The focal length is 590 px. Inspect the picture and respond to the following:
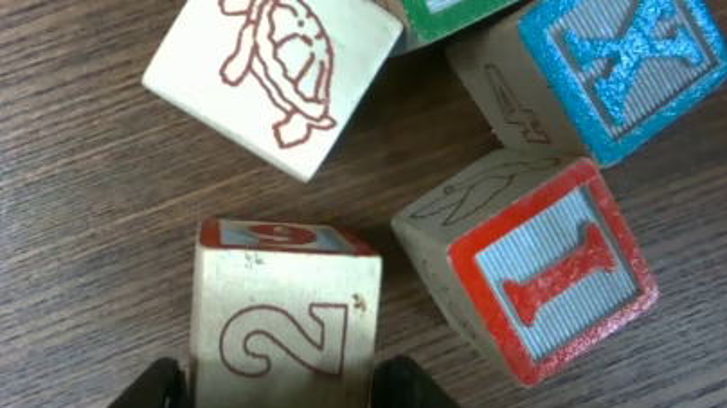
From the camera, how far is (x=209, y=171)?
0.12 meters

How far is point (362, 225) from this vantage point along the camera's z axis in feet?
0.41

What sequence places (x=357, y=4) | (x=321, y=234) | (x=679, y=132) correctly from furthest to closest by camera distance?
1. (x=679, y=132)
2. (x=321, y=234)
3. (x=357, y=4)

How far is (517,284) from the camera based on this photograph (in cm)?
10.2

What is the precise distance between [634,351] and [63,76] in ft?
0.46

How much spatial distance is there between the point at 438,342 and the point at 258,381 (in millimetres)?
54

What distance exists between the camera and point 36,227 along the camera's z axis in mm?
110

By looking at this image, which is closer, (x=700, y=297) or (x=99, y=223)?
(x=99, y=223)

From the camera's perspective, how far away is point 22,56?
0.343 ft

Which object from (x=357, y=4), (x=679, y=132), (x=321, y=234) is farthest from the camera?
(x=679, y=132)

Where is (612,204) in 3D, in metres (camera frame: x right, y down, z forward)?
(0.041, 0.000, 0.104)

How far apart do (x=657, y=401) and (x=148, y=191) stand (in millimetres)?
128

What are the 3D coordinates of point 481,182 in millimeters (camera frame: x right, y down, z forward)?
(22, -4, 117)

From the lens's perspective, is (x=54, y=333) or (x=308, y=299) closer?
(x=308, y=299)

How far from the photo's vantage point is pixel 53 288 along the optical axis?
0.11 m

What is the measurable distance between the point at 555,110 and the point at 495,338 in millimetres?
39

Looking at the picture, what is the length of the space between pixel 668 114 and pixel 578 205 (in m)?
0.02

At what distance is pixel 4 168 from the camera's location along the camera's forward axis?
10.7 cm

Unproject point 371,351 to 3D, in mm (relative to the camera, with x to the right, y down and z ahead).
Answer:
(1, 24, 95)

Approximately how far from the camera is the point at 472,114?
128mm

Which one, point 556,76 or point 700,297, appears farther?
point 700,297

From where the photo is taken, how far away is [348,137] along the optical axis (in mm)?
122

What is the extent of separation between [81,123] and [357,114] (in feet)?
0.18
